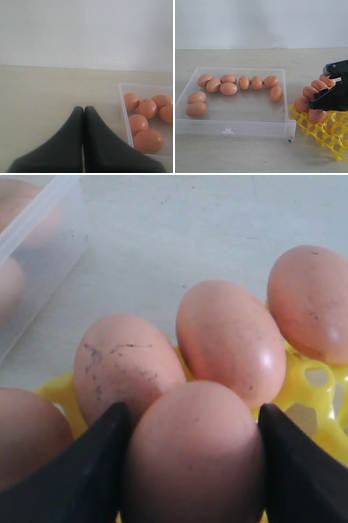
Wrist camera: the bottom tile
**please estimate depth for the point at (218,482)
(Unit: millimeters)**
about 84 mm

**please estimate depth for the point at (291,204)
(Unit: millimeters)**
about 264 mm

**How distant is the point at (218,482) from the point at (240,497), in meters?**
about 0.008 m

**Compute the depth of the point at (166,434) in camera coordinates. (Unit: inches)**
about 3.5 in

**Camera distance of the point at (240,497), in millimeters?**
about 86 mm

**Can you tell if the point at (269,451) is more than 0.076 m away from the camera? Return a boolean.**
true

